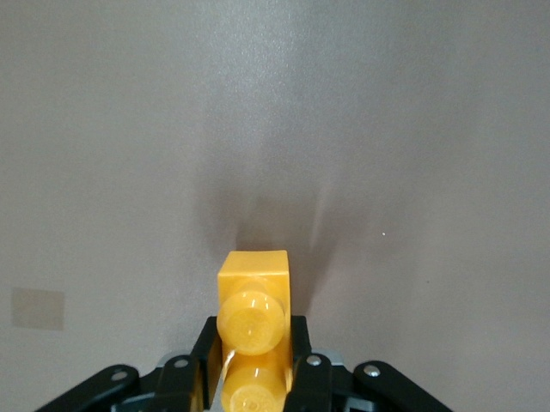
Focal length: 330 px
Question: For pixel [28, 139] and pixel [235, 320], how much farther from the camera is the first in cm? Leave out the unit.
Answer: 4.7

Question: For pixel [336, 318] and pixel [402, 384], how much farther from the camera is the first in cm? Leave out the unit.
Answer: 8.8

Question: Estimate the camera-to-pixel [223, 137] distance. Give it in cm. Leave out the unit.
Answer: 17.6

